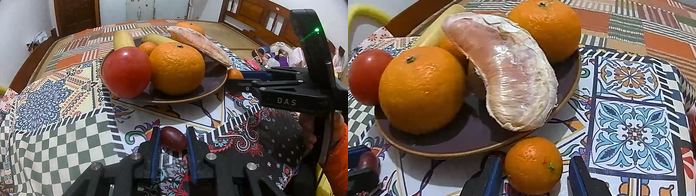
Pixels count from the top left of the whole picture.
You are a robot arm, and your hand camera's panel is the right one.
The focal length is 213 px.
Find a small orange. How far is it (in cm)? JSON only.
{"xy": [533, 165], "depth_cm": 10.7}
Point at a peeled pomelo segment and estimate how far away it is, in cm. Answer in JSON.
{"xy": [506, 76], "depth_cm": 12.2}
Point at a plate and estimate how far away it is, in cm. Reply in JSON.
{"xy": [471, 151], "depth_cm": 11.5}
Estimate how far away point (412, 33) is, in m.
0.75
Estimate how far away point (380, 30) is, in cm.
59.8
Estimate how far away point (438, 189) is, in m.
0.13
